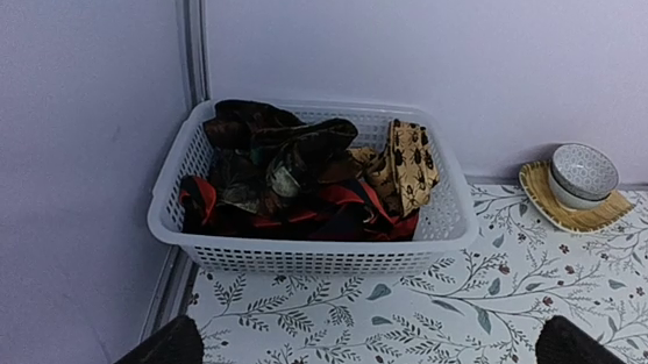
**Question:** The basket near (314, 254) closer than 40 centimetres to the fingertips?
**Answer:** yes

